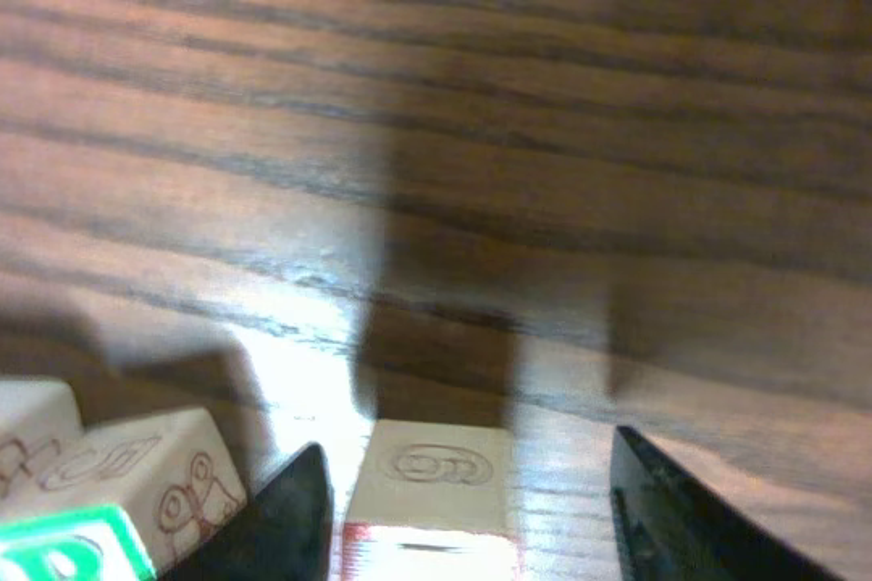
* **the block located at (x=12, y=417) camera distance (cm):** 9.3
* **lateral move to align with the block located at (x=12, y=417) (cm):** left 8.0
